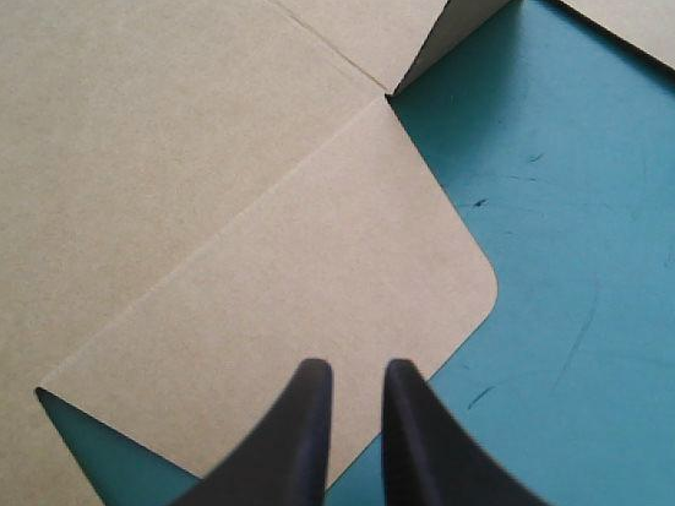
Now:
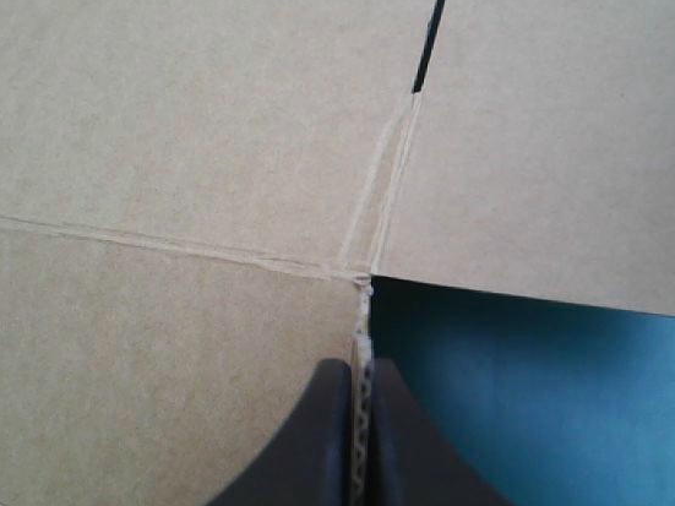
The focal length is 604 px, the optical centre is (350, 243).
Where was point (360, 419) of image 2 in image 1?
on the gripper
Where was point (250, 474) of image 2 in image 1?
on the gripper
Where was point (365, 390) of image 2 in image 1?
on the gripper
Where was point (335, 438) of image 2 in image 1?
on the gripper
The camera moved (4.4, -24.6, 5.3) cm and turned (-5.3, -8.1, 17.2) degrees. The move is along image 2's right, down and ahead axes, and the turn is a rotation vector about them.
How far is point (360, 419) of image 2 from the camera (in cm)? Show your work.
Same point in image 1: it moves with the camera, so can't triangulate
Depth by eye ≈ 10.7 cm
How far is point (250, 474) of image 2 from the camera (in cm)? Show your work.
Same point in image 1: it moves with the camera, so can't triangulate
Depth by eye ≈ 7.9 cm
